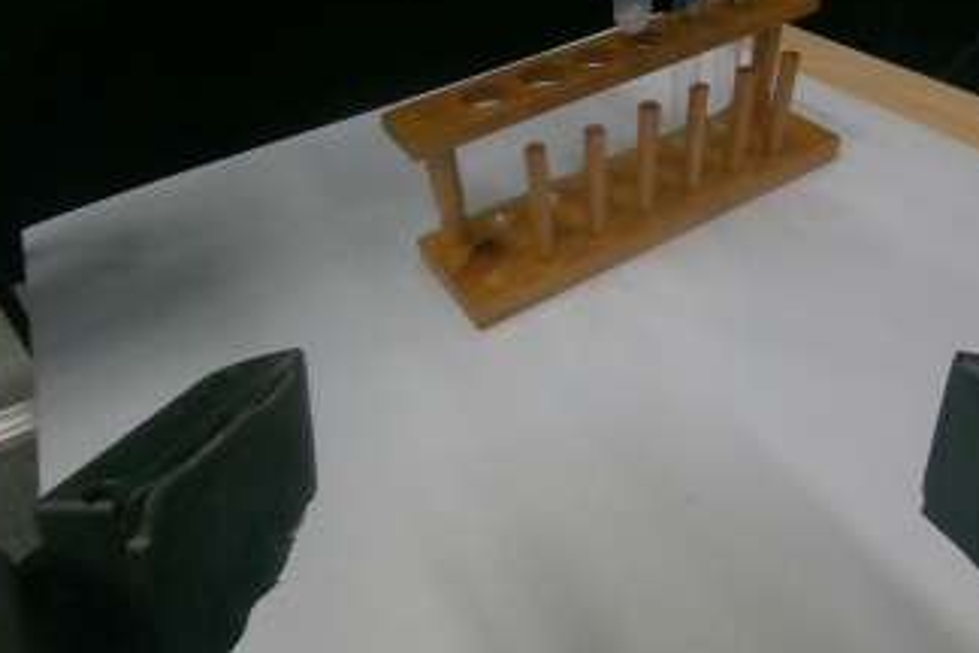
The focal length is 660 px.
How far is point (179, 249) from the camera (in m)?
0.375
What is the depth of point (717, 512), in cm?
23.5
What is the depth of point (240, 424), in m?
0.070
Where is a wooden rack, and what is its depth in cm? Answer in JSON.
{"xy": [512, 255], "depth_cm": 32.3}
